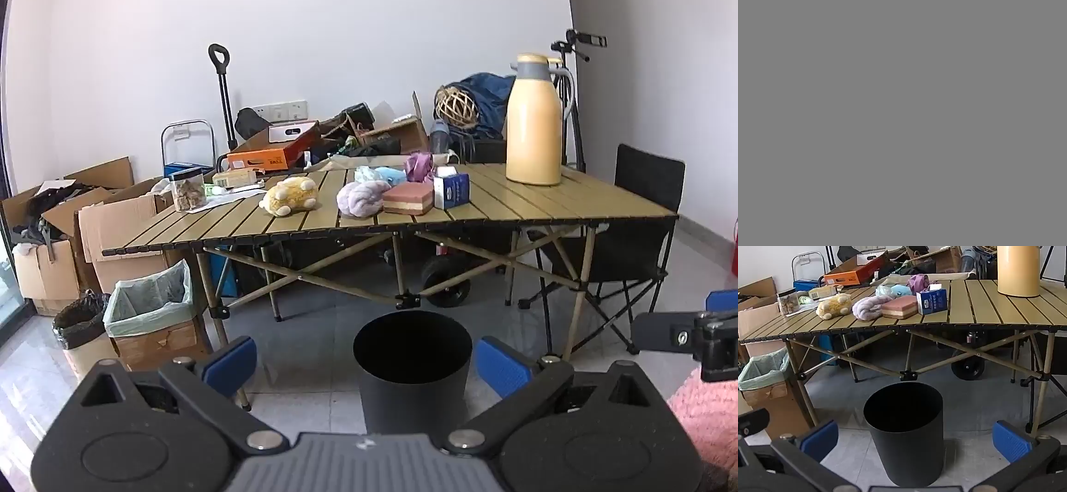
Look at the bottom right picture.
**distance from camera to the lined cardboard box near 762,379, in mm?**
About 719 mm

**How far should the jaws open to grab the tissue pack near 932,300, in mm?**
About 55 mm

**Order the pink sponge block near 899,307 and the light-blue crumple near 891,291 by distance to the camera: which is closest?**
The pink sponge block

